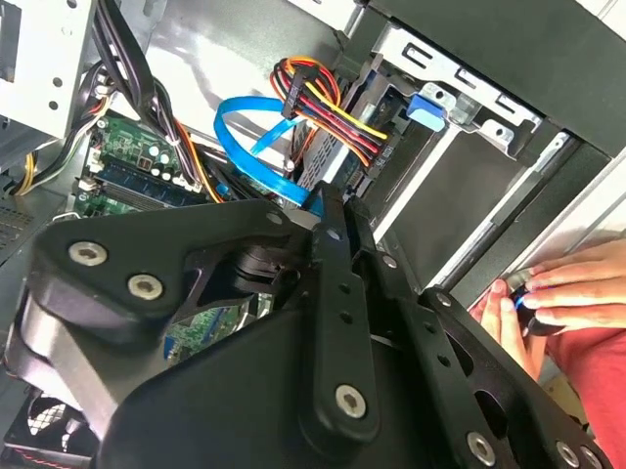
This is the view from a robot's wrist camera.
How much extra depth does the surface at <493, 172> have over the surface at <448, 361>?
Roughly 133mm.
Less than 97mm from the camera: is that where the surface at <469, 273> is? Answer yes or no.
No.
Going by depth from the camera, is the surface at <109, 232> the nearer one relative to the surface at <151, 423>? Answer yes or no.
No.
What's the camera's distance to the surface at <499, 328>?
Roughly 436mm.
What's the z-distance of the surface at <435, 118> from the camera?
Roughly 169mm.
